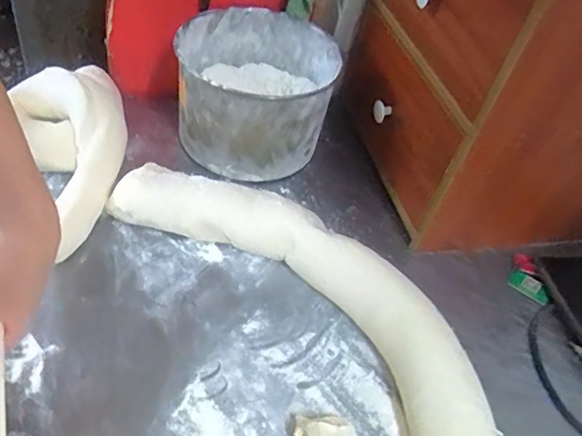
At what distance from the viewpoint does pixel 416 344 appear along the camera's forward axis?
545 mm

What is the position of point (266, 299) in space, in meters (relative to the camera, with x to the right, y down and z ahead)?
(-0.029, 0.093, 0.597)

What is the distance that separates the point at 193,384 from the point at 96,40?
3.538 feet

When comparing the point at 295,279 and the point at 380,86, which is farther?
the point at 380,86

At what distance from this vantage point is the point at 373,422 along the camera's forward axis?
52.1 cm

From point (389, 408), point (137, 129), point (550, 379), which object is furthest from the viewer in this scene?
point (137, 129)

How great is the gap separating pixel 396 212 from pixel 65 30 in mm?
1031

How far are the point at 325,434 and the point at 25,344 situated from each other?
0.988 feet

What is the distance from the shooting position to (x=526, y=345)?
0.62m

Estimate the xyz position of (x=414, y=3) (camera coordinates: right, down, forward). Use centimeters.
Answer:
(14.3, -25.2, 65.1)

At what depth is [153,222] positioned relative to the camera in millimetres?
611

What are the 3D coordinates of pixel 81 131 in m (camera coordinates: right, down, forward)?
(-0.263, -0.109, 0.643)

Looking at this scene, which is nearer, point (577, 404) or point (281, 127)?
point (577, 404)

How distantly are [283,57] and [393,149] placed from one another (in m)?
0.23

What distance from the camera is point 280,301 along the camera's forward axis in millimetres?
602

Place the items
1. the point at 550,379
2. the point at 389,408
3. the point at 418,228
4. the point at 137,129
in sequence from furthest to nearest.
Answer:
the point at 137,129 > the point at 418,228 > the point at 550,379 > the point at 389,408

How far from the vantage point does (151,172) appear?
24.99 inches

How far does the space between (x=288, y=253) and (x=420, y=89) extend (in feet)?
0.82

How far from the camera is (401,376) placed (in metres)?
0.55

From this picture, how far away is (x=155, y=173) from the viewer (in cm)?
63.5

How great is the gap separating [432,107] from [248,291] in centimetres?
29.6

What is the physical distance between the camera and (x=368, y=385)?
547 mm

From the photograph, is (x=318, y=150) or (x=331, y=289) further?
(x=318, y=150)
